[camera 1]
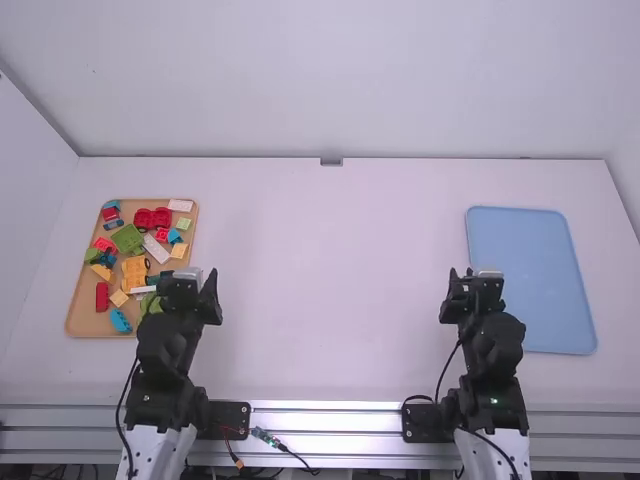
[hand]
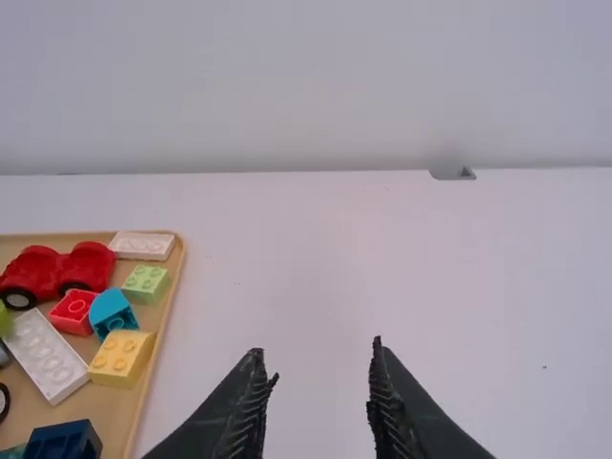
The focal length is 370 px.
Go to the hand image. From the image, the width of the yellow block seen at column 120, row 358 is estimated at 0.038 m.
